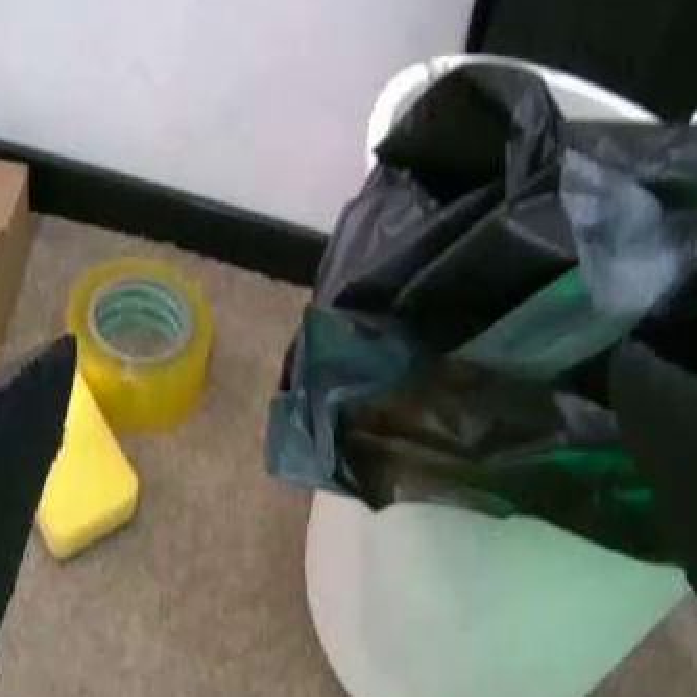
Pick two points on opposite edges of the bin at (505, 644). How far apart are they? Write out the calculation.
Real size ~ 19.2 cm
Edges: (312, 619), (620, 659)
Apparent size = sqrt((620 - 312)**2 + (659 - 619)**2) = 311 px
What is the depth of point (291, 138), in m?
0.632
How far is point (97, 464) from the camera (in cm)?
49.5
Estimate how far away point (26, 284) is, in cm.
62.1
